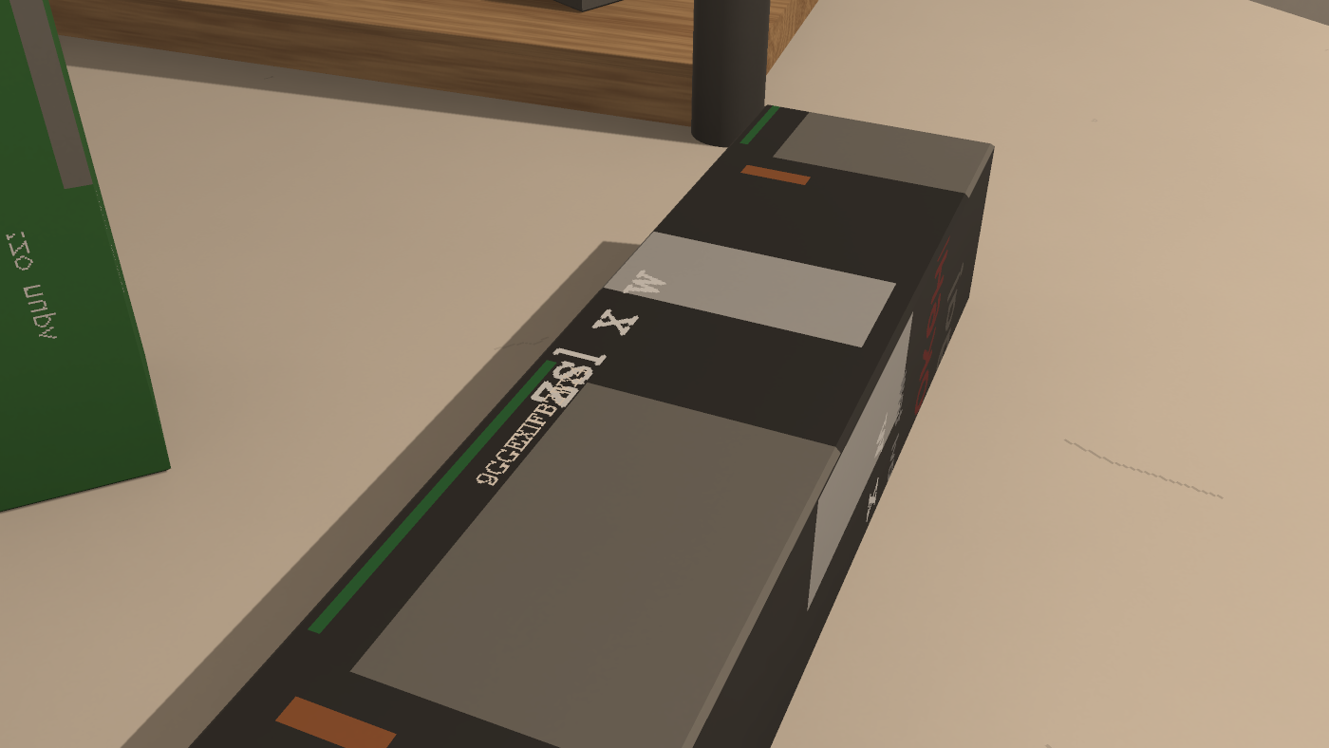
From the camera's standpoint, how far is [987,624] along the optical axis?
0.197 meters

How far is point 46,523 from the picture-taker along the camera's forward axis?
214 millimetres

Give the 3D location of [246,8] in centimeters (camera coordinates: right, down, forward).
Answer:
(-12.4, -10.8, 37.9)

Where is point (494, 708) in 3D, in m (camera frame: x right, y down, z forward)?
(-0.018, 0.036, 0.137)

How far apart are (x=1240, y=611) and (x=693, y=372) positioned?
0.309 feet

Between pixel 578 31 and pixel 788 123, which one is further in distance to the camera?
pixel 578 31

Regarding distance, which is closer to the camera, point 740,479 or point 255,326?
point 740,479

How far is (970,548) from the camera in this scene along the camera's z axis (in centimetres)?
21.1

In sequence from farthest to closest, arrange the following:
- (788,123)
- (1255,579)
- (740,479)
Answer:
(788,123) > (1255,579) > (740,479)

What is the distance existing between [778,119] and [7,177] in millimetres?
142

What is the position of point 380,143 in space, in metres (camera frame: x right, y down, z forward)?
(-0.074, -0.060, 0.336)

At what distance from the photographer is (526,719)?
0.445ft

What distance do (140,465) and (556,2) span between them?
0.215 m

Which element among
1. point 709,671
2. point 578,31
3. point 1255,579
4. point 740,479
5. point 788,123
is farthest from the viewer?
point 578,31

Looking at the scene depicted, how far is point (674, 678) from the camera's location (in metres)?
0.140

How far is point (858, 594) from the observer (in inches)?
7.97

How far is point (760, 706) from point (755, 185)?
0.351 ft

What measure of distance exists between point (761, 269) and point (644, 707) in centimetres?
9.4

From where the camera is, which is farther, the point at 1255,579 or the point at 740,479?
the point at 1255,579

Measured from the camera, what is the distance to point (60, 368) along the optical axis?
20.7cm

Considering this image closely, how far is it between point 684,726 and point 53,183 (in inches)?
4.99

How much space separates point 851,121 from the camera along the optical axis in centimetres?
26.1

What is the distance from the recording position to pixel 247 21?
0.373 metres
